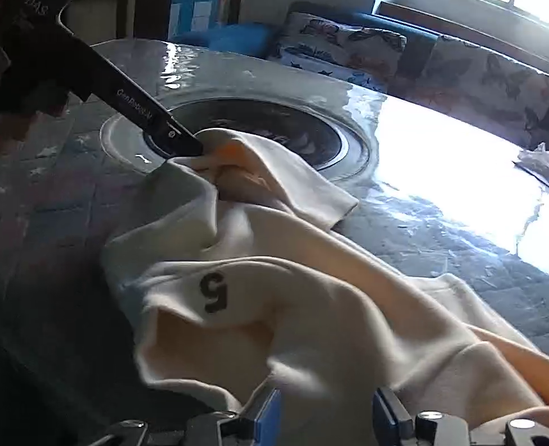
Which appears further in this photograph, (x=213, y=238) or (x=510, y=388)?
(x=213, y=238)

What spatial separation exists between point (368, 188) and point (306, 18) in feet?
6.01

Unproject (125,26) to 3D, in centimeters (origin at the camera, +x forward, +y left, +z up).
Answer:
(266.0, 109.9, 145.9)

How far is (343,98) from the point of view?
66.2 cm

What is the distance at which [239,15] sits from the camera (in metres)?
2.27

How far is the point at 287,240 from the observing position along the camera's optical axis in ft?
0.85

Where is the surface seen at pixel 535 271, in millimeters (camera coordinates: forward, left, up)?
(331, -240, -38)

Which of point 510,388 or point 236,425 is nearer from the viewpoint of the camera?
point 236,425

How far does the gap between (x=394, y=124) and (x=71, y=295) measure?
50.3cm

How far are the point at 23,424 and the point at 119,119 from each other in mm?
402

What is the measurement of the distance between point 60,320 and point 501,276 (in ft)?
1.11

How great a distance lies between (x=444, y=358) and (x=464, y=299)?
0.11m

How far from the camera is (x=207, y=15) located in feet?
11.60

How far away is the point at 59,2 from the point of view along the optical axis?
0.19 metres

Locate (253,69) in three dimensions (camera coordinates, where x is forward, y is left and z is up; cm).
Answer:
(74.2, 4.4, 28.8)

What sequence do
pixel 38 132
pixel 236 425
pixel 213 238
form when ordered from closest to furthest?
pixel 236 425 → pixel 213 238 → pixel 38 132

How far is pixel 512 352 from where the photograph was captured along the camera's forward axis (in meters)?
0.17

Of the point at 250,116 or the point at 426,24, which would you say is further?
the point at 426,24

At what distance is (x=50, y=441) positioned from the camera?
167mm

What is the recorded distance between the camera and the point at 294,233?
25.9 centimetres

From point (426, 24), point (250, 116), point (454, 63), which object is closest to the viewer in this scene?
point (250, 116)

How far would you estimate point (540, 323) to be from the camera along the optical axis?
10.71 inches

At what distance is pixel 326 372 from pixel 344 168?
12.05 inches
